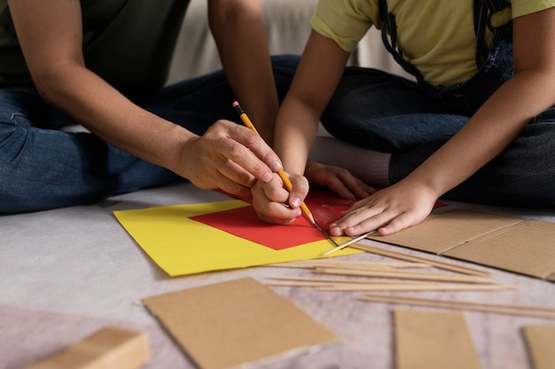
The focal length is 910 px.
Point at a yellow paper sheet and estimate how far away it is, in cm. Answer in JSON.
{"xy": [204, 241], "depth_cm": 102.1}
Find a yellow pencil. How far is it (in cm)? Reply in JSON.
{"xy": [280, 171], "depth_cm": 104.8}
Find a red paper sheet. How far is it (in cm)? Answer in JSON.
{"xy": [279, 233], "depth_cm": 103.9}
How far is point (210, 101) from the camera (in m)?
1.441
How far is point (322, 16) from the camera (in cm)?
127.4
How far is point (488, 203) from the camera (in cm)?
117.0
